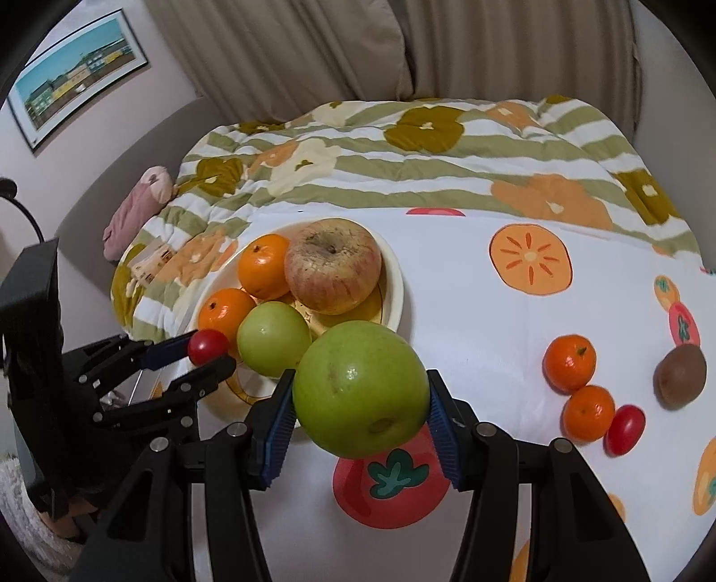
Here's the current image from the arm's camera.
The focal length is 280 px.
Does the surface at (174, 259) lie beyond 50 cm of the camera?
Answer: Yes.
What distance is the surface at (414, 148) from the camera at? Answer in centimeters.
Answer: Close to 68.0 cm.
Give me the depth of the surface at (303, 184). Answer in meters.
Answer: It's 0.714 m away.
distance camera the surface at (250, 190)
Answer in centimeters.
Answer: It's 79.3 cm away.
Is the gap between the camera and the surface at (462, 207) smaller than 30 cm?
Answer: No.
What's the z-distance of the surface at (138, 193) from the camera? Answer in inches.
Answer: Close to 28.0 in.
